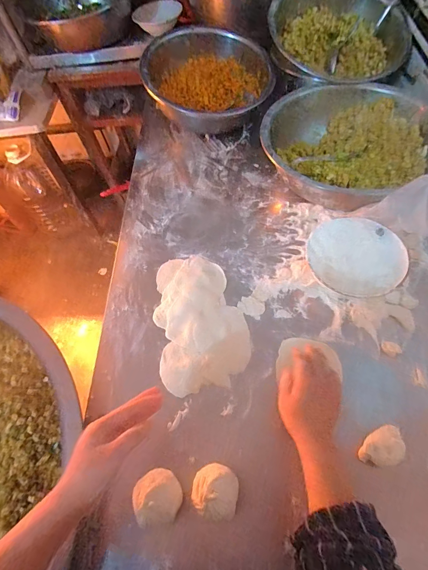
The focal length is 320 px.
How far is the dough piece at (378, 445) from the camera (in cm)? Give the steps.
Opposite edges: (357, 451), (405, 451)
Physical span ≈ 7.0 cm
Span in the image = 405 - 357 = 48 px
Depth = focal length × physical span / span in the image = 320 × 7.0 / 48 = 46.7 cm
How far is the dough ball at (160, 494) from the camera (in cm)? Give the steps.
Opposite edges: (158, 468), (158, 525)
Physical span ≈ 7.9 cm
Span in the image = 525 - 468 = 57 px
Depth = focal length × physical span / span in the image = 320 × 7.9 / 57 = 44.4 cm
